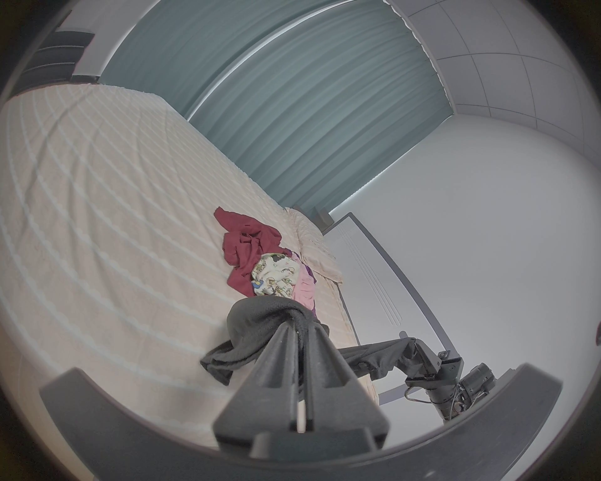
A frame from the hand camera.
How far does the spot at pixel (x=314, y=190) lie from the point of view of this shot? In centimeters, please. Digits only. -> 178.2
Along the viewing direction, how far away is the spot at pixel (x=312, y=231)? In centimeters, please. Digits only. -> 133.7
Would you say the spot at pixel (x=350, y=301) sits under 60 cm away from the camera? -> no
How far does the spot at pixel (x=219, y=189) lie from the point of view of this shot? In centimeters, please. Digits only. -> 74.8
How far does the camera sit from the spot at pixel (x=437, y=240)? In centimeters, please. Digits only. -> 85.7
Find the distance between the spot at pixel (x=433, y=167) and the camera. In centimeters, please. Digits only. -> 118.7
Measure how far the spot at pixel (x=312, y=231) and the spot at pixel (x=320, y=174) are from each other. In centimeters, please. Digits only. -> 73.6
